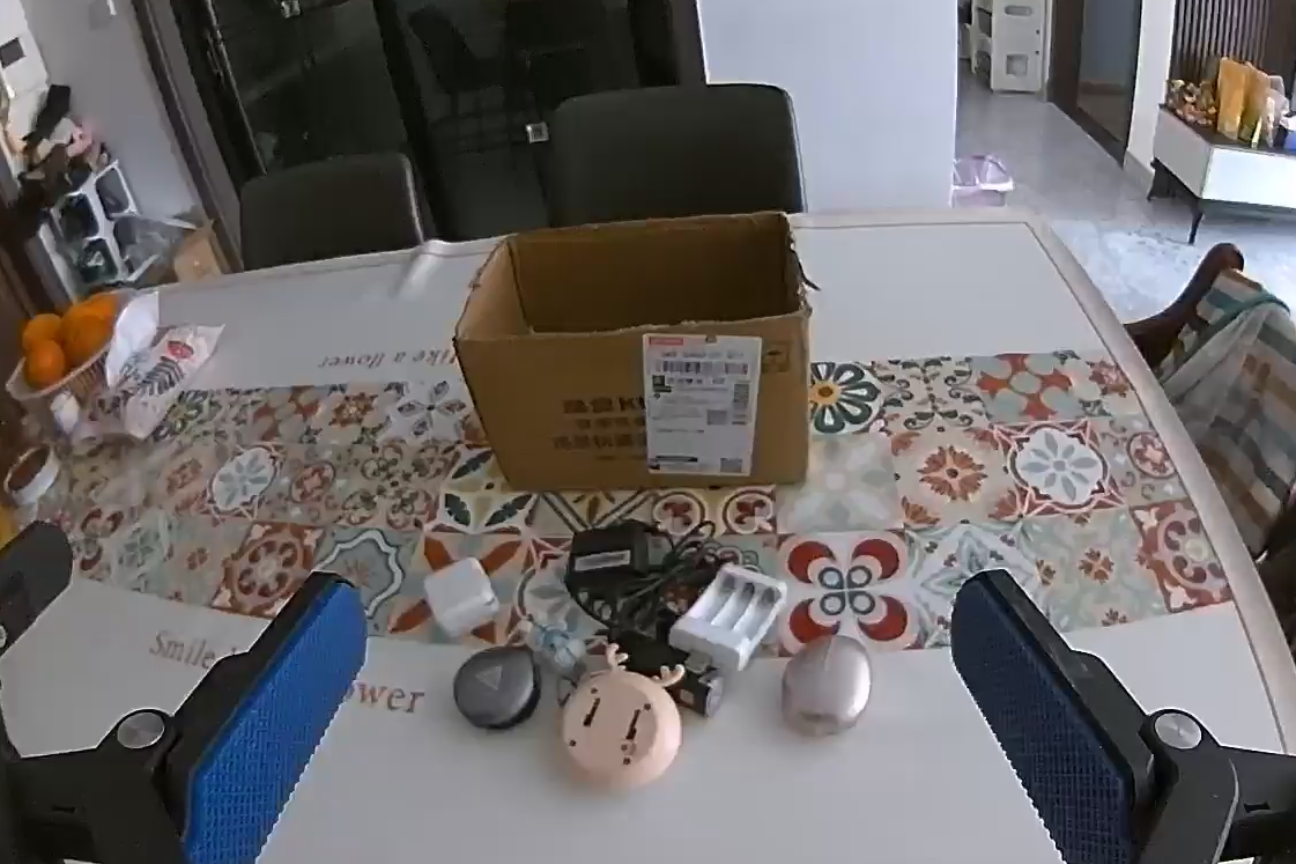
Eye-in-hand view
- width across the cardboard box at 591,406: 227 mm
- estimated depth of the white charger cube at 463,599: 445 mm
